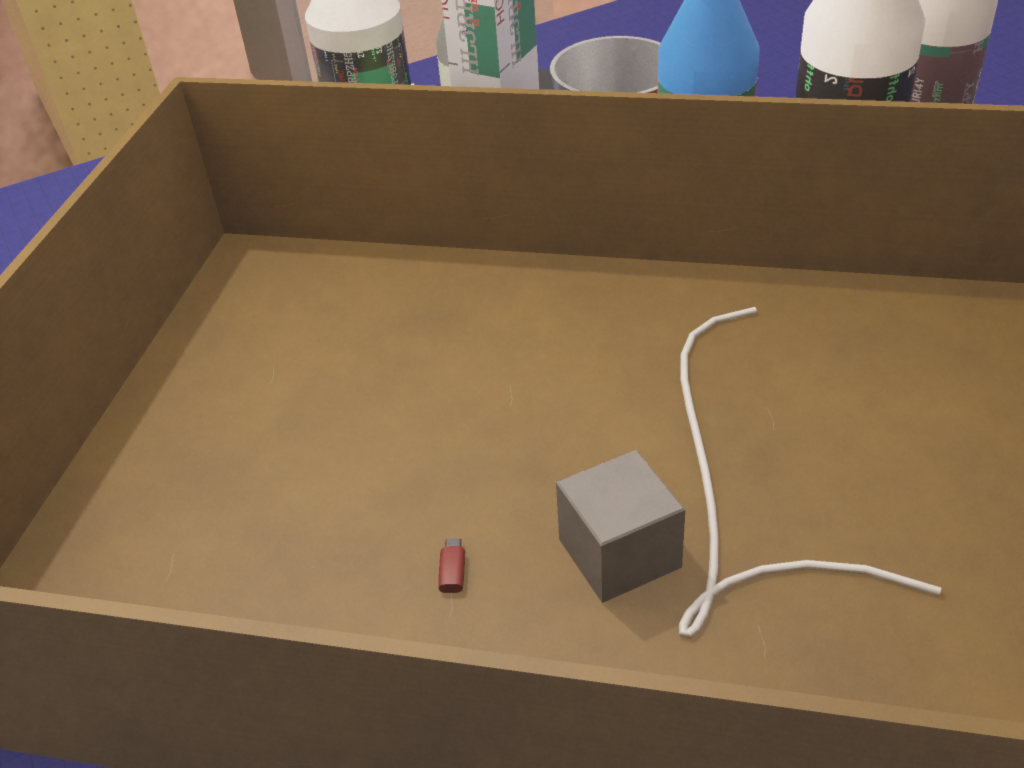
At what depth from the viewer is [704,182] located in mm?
679

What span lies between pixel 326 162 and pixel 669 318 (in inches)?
9.74

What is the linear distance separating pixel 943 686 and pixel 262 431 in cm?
37.8

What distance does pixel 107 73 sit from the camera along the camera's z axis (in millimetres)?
1947

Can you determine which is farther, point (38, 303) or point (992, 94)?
point (992, 94)

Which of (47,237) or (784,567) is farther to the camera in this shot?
(47,237)

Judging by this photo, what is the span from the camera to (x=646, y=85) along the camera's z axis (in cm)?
79.0

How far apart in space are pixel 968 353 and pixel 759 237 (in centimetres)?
14.4

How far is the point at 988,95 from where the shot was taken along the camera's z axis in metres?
0.861

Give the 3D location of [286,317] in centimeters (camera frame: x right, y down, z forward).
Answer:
(-14.5, -4.3, 70.7)

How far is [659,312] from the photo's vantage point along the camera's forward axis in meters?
0.686

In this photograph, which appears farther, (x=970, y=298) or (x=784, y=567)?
(x=970, y=298)

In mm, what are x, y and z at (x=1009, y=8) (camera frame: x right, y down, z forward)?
(438, -330, 970)

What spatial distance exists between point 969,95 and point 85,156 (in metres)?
1.704

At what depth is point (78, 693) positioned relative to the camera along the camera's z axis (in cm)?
44.1

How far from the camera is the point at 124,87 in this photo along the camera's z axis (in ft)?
6.481

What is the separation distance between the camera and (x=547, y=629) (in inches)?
20.38
